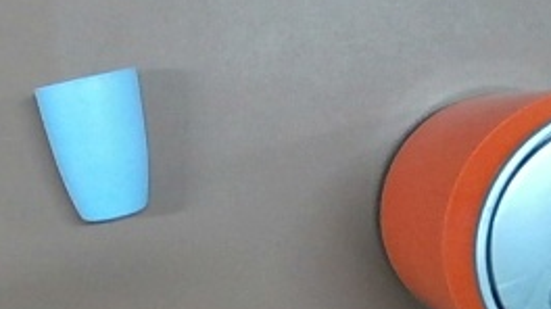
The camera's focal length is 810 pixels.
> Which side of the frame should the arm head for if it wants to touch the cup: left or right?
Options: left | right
left
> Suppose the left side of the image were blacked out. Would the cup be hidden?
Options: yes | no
yes
